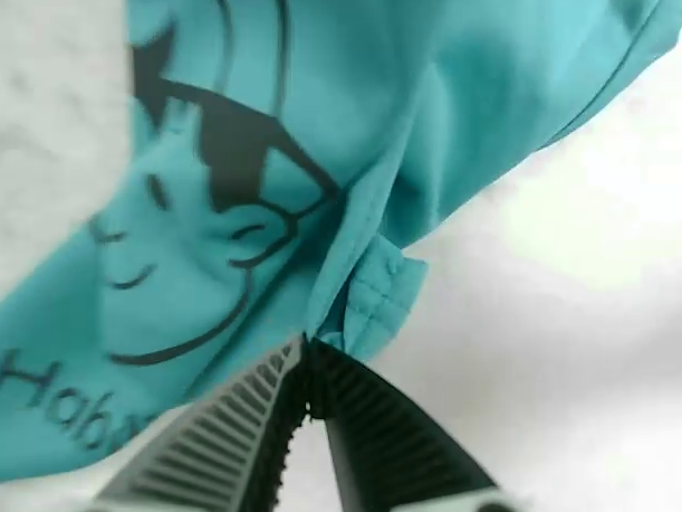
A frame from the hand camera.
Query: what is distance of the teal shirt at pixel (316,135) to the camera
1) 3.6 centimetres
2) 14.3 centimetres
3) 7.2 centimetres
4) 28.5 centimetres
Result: 2)
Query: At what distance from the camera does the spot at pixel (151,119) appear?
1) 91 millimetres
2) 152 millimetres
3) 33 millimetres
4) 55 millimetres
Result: 2)
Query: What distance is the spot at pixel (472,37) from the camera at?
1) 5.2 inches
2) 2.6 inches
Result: 1)
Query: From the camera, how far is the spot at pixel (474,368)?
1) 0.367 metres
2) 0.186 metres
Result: 2)
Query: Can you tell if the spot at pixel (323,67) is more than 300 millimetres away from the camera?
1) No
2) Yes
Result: 1)
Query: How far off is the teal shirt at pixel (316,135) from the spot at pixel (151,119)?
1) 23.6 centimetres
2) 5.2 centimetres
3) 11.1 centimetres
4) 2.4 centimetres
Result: 2)
